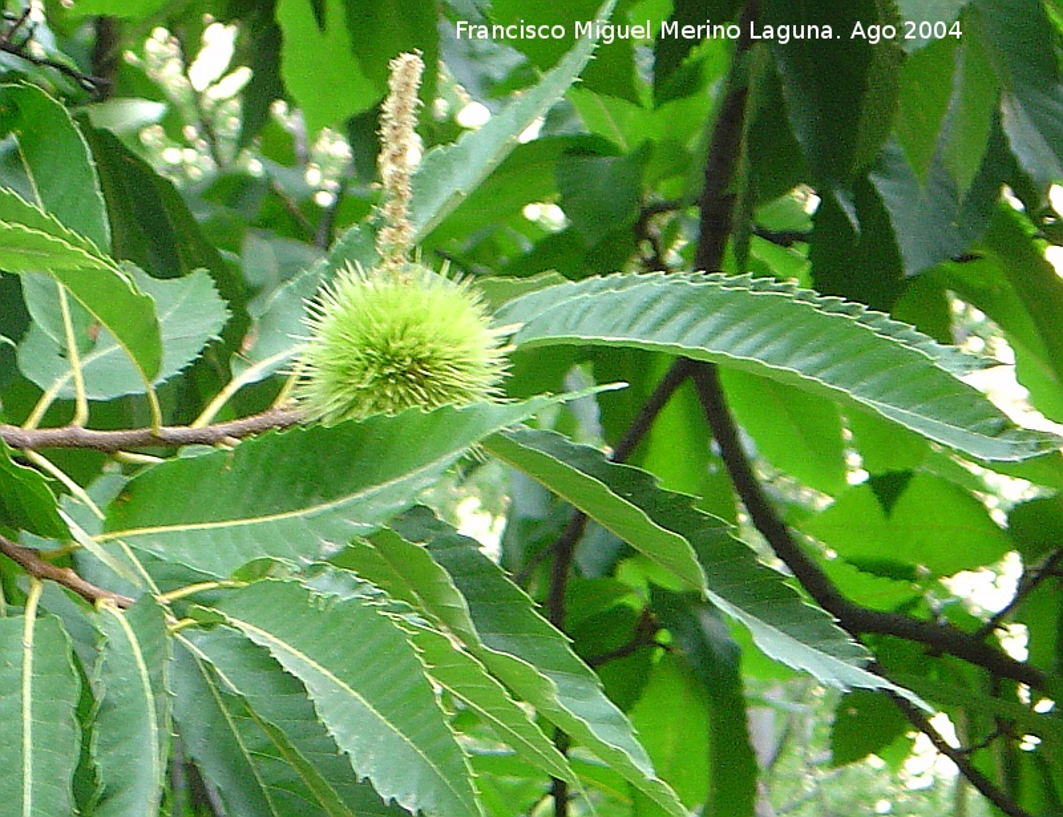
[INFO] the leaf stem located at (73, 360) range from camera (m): 0.558
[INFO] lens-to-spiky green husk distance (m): 0.527
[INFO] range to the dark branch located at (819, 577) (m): 0.810
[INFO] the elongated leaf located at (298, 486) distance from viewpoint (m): 0.459
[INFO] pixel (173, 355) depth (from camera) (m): 0.587
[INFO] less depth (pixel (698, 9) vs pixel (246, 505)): pixel (246, 505)
